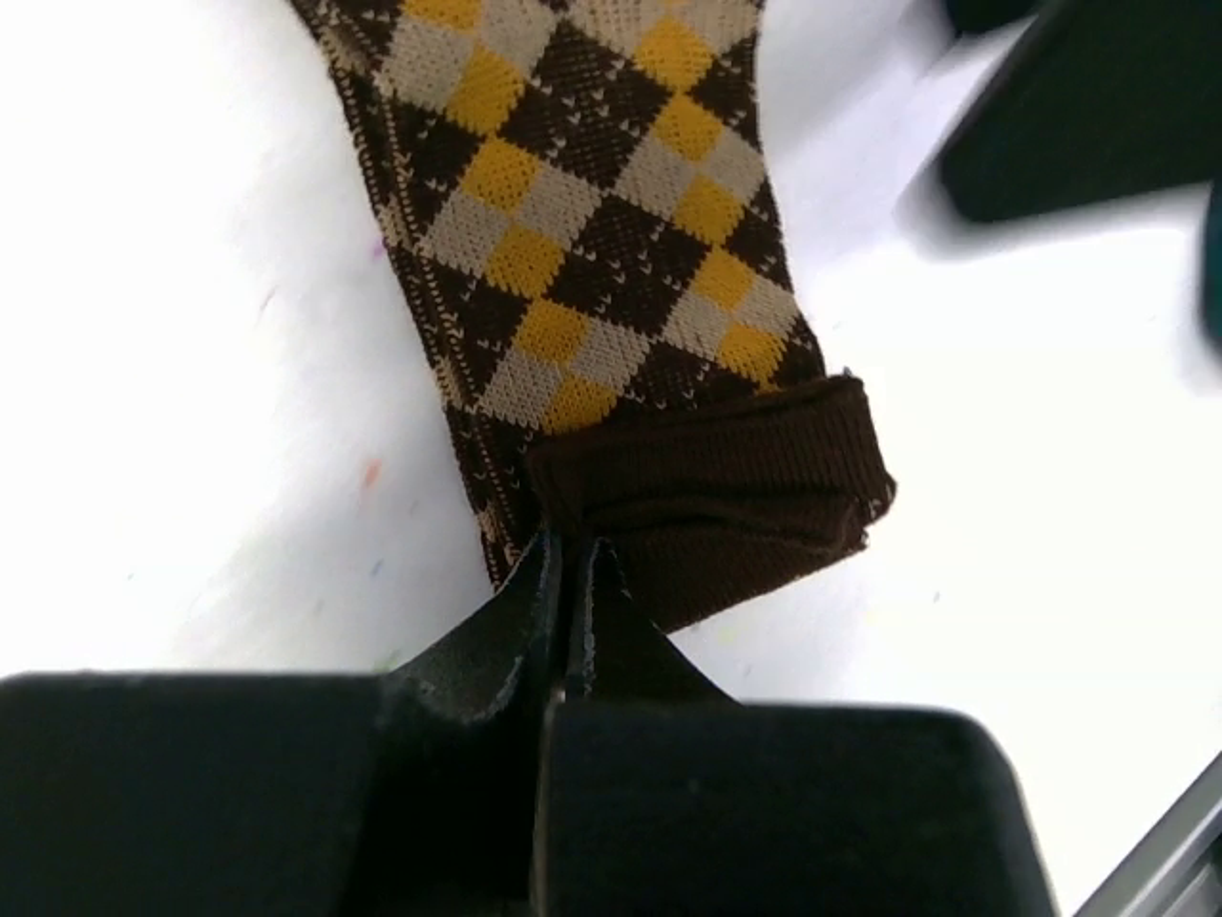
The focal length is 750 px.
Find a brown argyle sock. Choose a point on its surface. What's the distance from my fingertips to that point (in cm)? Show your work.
Where the fingertips would meet: at (578, 552), depth ≈ 14.9 cm
Brown argyle sock: at (562, 163), depth ≈ 13.9 cm
Ahead = object depth - fingertip depth = 13.9 - 14.9 = -1.0 cm
Right of the fingertips ≈ -0.3 cm
Down from the fingertips ≈ -7.3 cm
Straight-line distance = √(ahead² + right² + down²) = √((-1.0)² + (-0.3)² + (-7.3)²) = 7.4 cm
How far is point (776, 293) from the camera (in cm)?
16.0
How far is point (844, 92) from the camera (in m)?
0.170
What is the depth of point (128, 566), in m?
0.129
